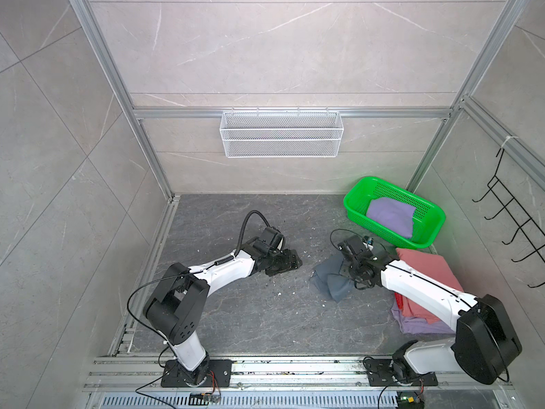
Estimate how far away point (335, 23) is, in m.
0.731
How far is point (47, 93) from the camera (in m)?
0.604
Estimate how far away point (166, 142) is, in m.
1.043
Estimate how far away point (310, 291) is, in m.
0.920
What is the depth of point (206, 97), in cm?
90.1
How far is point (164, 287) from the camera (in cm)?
48.3
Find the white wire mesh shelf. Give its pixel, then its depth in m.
(240, 138), 0.952 m
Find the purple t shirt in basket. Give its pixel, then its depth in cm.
(396, 217), 110.7 cm
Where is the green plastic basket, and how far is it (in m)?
(429, 217), 1.071 m
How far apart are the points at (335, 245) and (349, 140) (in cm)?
44.2
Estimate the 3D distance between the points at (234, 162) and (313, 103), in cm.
42.5
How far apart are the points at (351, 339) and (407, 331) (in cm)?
18.4
